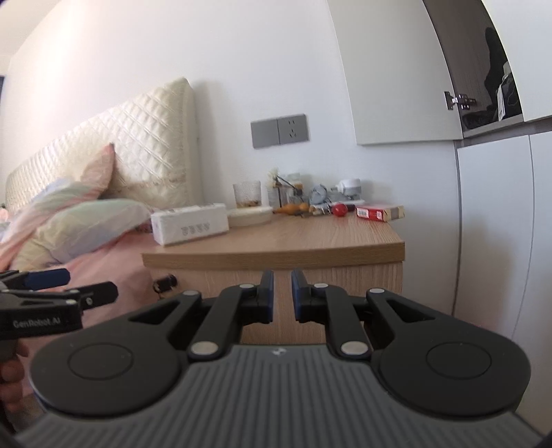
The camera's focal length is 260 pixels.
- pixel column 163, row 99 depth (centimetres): 69.4
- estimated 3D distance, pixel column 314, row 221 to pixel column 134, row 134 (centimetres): 64.1
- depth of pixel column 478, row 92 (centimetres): 55.9
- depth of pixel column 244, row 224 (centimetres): 53.8
